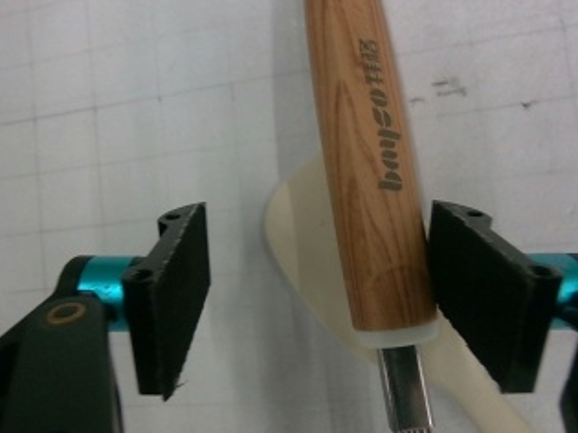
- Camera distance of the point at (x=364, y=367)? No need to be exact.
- Around 116mm.
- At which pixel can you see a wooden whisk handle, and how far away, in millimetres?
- (x=369, y=180), 94mm
